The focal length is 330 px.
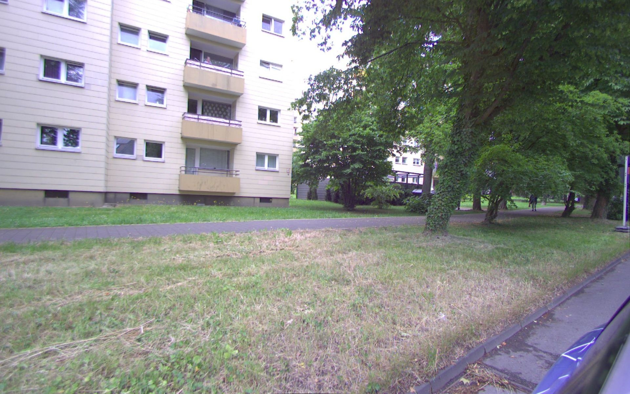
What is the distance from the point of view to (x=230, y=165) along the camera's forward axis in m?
19.0

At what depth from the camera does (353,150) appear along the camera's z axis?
65.0 feet

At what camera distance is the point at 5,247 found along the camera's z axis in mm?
5246

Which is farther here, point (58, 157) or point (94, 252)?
point (58, 157)

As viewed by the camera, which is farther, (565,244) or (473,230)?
(473,230)

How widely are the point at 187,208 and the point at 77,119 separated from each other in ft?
18.6

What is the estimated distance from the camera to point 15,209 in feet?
37.1

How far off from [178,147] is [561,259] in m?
16.2

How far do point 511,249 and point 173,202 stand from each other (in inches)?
593

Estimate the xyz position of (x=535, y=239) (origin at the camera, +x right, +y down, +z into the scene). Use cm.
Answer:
(633, 125, 919)

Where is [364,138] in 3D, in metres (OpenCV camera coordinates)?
(2.74, -2.71, 16.79)

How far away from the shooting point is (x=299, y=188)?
30436 mm

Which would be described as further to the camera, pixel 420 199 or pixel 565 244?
pixel 420 199

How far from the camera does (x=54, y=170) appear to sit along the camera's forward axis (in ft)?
43.6

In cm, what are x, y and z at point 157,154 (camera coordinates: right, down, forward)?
(-909, -221, 1924)

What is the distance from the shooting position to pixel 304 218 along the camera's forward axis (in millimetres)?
12386

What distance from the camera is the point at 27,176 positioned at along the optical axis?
507 inches

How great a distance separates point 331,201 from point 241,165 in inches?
326

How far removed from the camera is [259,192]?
1910cm

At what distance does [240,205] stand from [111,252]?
13.4 meters

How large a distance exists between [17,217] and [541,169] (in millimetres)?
16317

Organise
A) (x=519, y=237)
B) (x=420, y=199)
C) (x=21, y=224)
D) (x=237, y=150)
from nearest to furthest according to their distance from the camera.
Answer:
1. (x=21, y=224)
2. (x=519, y=237)
3. (x=237, y=150)
4. (x=420, y=199)

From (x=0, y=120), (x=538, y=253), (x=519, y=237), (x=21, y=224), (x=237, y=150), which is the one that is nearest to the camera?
(x=538, y=253)
